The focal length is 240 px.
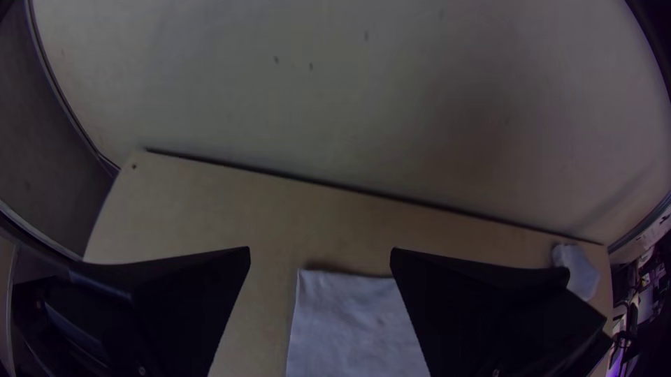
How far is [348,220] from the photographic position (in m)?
0.263

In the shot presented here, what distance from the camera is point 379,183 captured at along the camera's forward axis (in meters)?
0.290

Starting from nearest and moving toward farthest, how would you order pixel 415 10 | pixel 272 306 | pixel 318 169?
pixel 415 10, pixel 272 306, pixel 318 169

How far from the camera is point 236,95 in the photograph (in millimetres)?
214

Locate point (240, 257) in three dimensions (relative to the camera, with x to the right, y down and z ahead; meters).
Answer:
(-0.032, 0.027, 0.092)

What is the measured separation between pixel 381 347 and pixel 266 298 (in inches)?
5.12

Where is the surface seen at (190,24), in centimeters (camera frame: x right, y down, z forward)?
(-11.2, -14.4, 14.9)

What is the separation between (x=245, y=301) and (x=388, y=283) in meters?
0.146

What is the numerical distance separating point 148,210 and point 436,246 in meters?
0.346

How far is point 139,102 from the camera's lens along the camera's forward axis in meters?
0.225

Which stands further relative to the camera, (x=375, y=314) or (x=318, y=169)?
(x=318, y=169)

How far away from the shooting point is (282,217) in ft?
0.833

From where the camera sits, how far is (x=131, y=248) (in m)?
0.206

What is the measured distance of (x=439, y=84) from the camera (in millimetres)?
171

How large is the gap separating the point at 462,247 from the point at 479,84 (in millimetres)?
202

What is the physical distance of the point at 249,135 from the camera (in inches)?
10.08

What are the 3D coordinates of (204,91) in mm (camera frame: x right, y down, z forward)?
(-118, -102, 211)

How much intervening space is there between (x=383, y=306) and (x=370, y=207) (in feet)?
0.377

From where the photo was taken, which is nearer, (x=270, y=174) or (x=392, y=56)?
(x=392, y=56)

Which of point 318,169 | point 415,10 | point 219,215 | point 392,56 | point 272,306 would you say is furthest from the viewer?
point 318,169

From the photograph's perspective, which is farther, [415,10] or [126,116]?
[126,116]

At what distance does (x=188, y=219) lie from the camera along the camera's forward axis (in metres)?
0.236

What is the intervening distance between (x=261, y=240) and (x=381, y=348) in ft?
0.558
